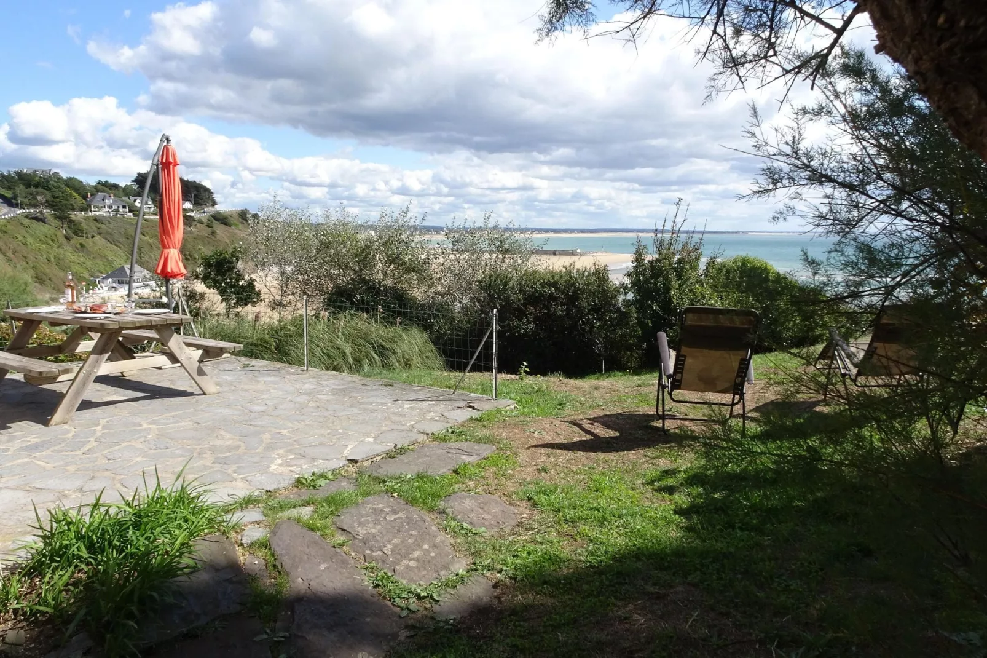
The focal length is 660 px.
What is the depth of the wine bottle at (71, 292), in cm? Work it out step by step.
Opposite edges: (69, 272), (72, 308)
Real span ≈ 35.2 cm
Apparent span = √((72 − 69)² + (308 − 272)²) = 36 px
Depth = focal length × real span / apparent span = 660 × 35.2 / 36 = 645.3 cm
